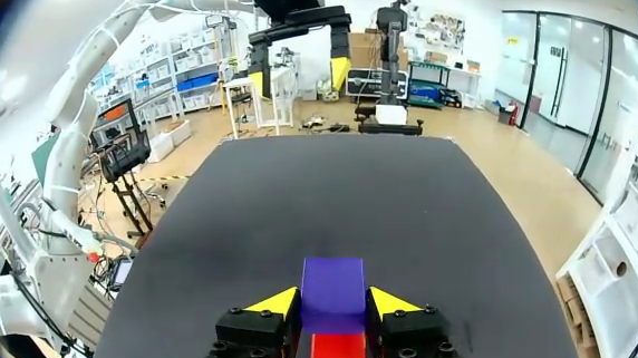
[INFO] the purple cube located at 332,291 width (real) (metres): 0.03
